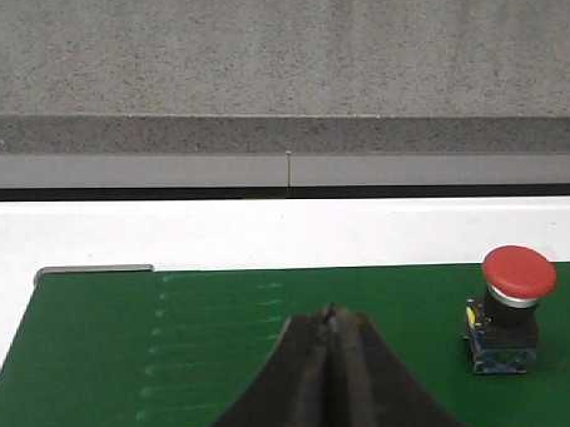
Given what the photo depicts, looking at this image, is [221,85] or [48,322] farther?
[221,85]

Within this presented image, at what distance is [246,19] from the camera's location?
70.5 centimetres

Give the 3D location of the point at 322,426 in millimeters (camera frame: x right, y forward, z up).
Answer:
(6, 96, -33)

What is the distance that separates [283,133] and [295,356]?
0.46 metres

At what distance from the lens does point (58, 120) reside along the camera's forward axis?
543 millimetres

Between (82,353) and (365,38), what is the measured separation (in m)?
0.45

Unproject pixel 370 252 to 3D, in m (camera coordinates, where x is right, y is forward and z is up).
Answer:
(0.075, 0.540, -0.034)

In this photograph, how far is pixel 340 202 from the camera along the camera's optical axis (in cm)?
59.8

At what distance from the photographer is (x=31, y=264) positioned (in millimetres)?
535

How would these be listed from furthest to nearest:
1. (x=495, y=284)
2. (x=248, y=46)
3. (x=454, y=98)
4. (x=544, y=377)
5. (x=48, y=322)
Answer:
(x=248, y=46) > (x=454, y=98) > (x=48, y=322) > (x=544, y=377) > (x=495, y=284)

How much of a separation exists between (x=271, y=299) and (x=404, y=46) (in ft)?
1.19

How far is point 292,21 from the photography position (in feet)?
2.29

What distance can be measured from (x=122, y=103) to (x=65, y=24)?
195 millimetres

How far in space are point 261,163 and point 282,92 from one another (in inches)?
2.73

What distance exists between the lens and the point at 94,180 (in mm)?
599

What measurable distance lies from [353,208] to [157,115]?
199 mm

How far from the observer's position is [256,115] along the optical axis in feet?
1.77

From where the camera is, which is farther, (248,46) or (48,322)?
(248,46)

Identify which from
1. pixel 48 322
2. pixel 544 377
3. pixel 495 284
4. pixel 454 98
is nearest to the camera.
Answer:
pixel 495 284

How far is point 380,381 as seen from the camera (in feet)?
0.29

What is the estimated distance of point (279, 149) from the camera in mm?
562

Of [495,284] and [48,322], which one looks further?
[48,322]

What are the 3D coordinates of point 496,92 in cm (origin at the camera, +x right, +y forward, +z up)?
(20.0, 57.0, 11.5)
